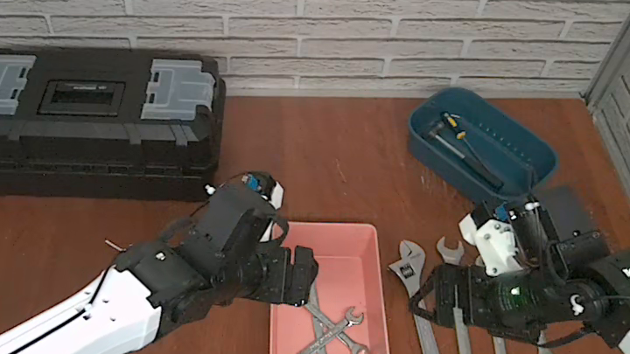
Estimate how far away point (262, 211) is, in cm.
62.4
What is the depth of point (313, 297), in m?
0.952
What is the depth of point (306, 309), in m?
0.938
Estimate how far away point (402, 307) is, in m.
0.953
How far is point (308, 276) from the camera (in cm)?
73.0
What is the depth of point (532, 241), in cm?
61.0
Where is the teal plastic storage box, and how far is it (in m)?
(500, 164), 1.142 m
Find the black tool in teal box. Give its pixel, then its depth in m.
(447, 128), 1.170 m
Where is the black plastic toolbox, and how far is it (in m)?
(157, 123), 0.930 m
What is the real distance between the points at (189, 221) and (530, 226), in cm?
33.2
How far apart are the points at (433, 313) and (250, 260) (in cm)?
20.9
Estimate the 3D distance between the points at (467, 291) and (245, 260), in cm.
23.7
